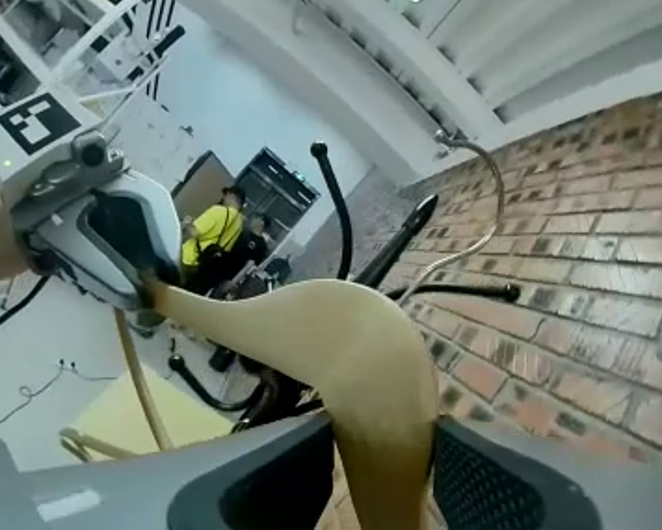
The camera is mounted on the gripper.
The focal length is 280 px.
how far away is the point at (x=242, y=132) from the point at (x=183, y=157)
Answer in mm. 2720 mm
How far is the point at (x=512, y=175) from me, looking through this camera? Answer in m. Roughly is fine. 0.77 m
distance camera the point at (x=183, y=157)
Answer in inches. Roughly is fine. 99 in
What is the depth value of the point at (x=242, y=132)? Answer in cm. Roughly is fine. 486 cm
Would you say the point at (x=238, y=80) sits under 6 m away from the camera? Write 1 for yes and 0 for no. 1
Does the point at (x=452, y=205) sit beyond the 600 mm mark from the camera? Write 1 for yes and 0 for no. 1
